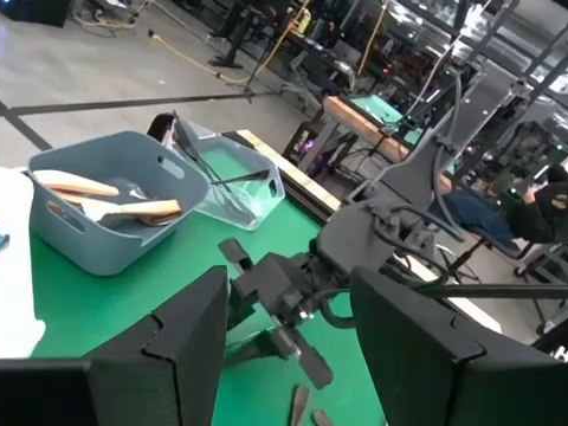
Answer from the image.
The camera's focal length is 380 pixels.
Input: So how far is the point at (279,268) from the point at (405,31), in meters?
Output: 4.71 m
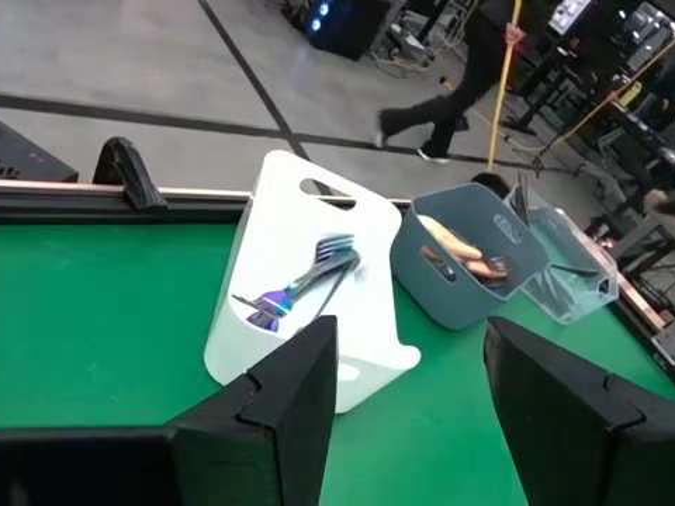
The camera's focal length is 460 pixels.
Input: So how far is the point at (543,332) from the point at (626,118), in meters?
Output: 4.42 m
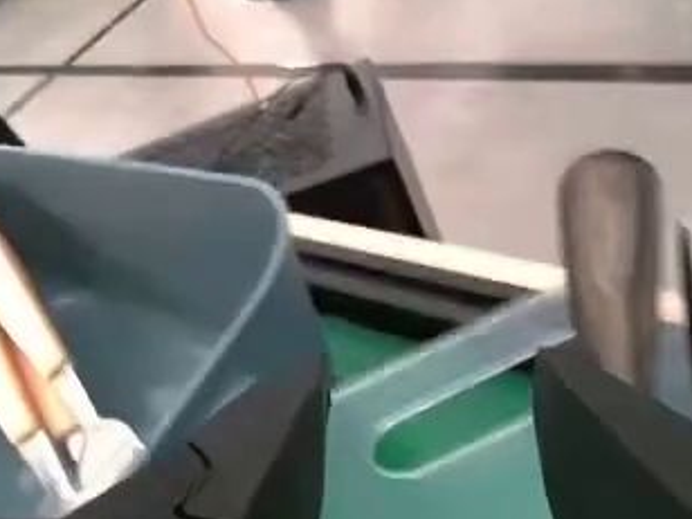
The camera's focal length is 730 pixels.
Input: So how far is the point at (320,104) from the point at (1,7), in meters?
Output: 3.92 m
